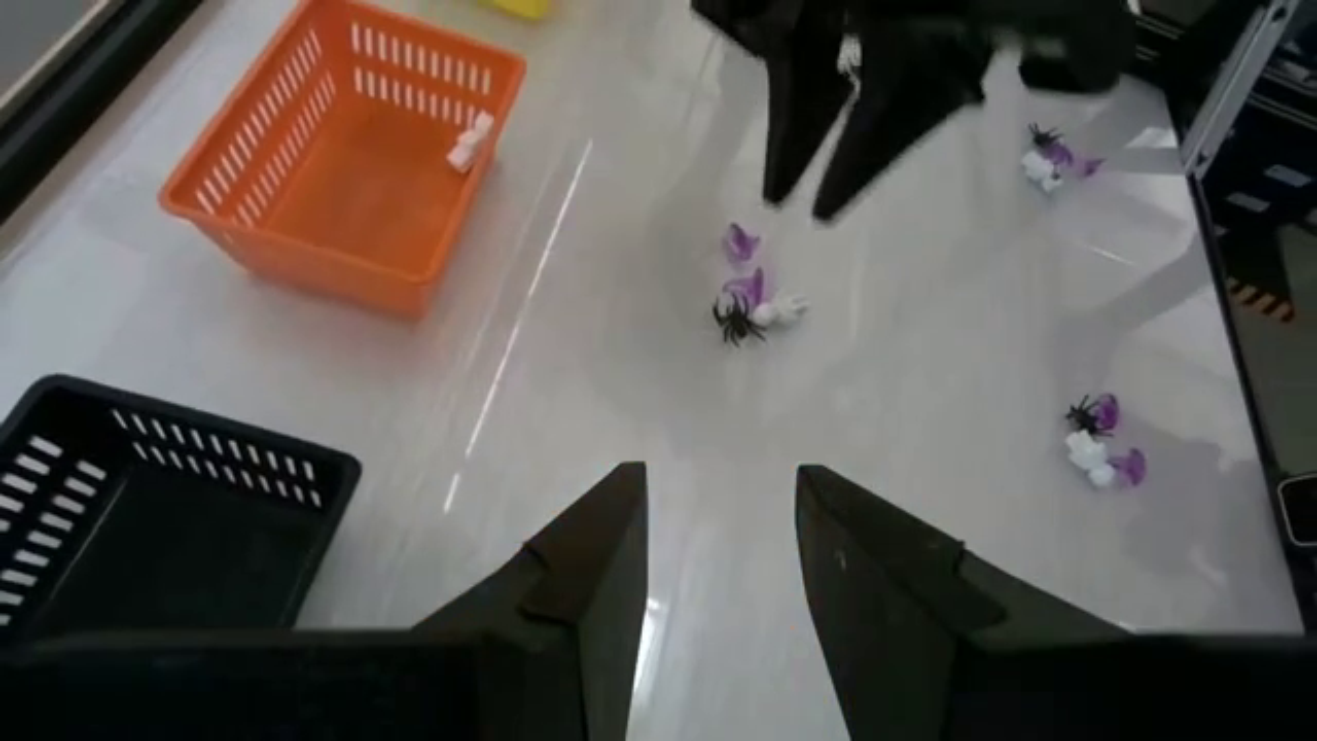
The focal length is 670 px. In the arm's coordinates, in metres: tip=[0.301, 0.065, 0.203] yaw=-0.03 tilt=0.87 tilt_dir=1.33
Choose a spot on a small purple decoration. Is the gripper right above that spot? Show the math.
Small purple decoration: at (737, 239)
Spot straight below the gripper: (575, 645)
Error right in the picture ≈ 0.081 m
Error up in the picture ≈ 0.230 m
Picture right, in the arm's axes = (cos(yaw), sin(yaw)) = (cos(-0.03), sin(-0.03)) = (1.000, -0.030)
Picture up, in the arm's axes = (-sin(yaw), cos(yaw)) = (0.030, 1.000)
Move = error right × picture right + error up × picture up = 0.081 × (1.000, -0.030) + 0.230 × (0.030, 1.000) = (0.088, 0.228) m
Goal = tip + move = (0.301, 0.065) + (0.088, 0.228) = (0.389, 0.293) m
Distance to move = √(0.088² + 0.228²) = 0.244 m
Lined up (within 0.02 m)? 0.244 ≥ 0.02, so no
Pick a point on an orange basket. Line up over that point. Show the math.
Orange basket: at (317, 186)
Spot straight below the gripper: (575, 645)
Error right in the picture ≈ -0.152 m
Error up in the picture ≈ 0.218 m
Picture right, in the arm's axes = (cos(yaw), sin(yaw)) = (cos(-0.03), sin(-0.03)) = (1.000, -0.030)
Picture up, in the arm's axes = (-sin(yaw), cos(yaw)) = (0.030, 1.000)
Move = error right × picture right + error up × picture up = -0.152 × (1.000, -0.030) + 0.218 × (0.030, 1.000) = (-0.145, 0.223) m
Goal = tip + move = (0.301, 0.065) + (-0.145, 0.223) = (0.156, 0.288) m
Distance to move = √((-0.145)² + 0.223²) = 0.266 m
Lined up already (within 0.02 m)? 0.266 ≥ 0.02, so no
